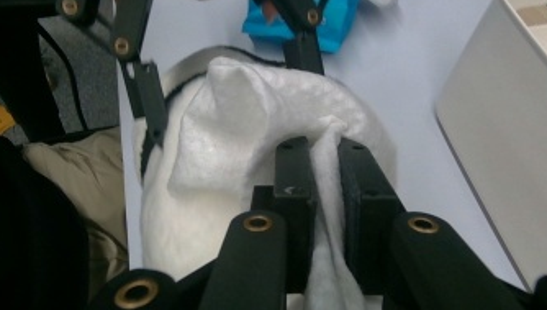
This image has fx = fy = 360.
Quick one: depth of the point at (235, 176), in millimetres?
That's 97 millimetres.

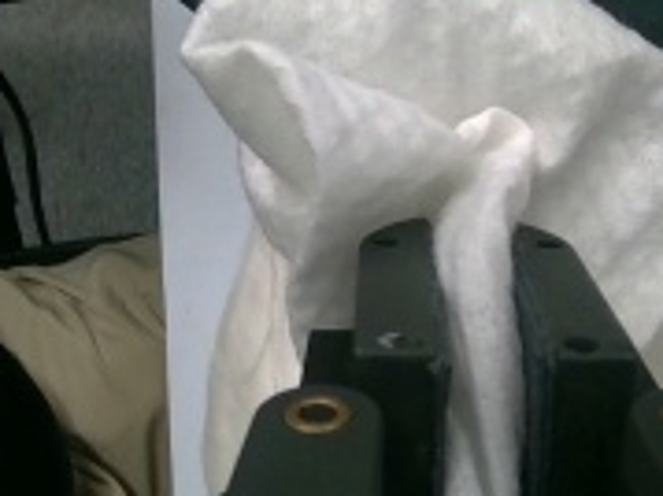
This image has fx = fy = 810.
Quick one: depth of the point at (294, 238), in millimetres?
That's 103 millimetres.

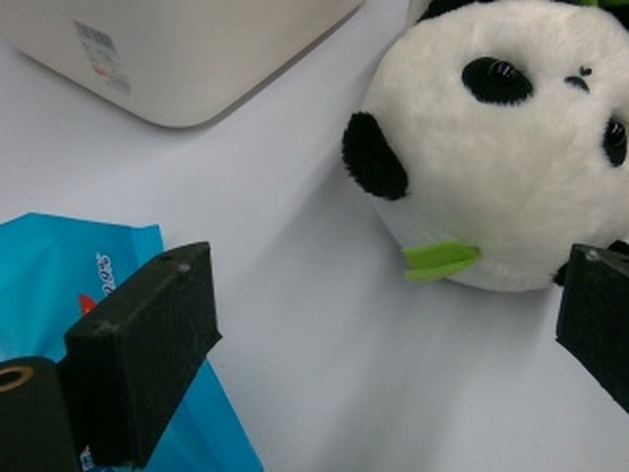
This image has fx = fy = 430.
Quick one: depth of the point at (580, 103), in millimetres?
That's 143 millimetres.

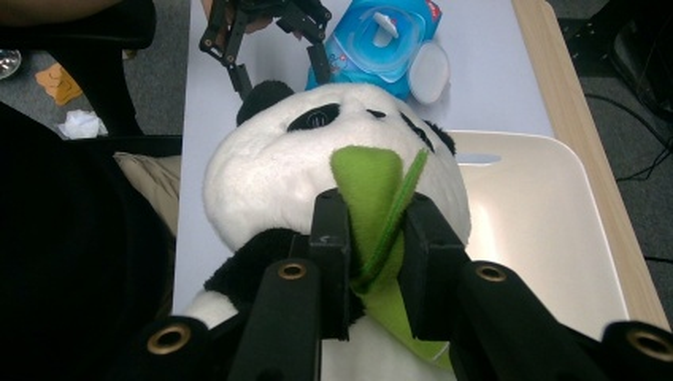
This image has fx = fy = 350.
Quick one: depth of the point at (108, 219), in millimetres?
That's 437 millimetres.

